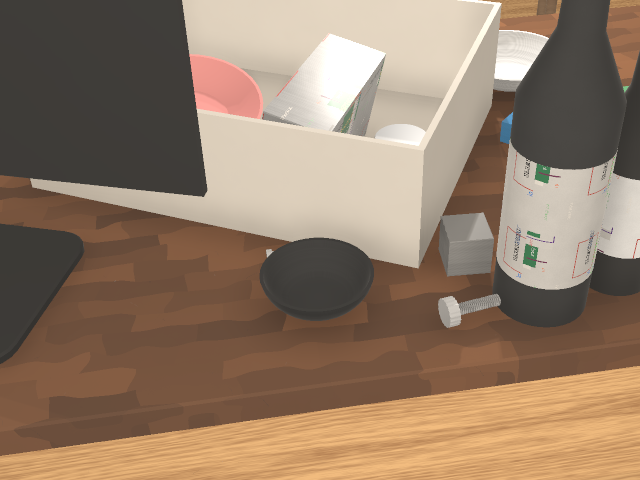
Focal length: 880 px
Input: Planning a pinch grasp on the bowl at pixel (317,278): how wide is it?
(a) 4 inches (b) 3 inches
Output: a
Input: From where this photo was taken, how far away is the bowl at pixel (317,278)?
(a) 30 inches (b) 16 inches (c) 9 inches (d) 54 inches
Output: a
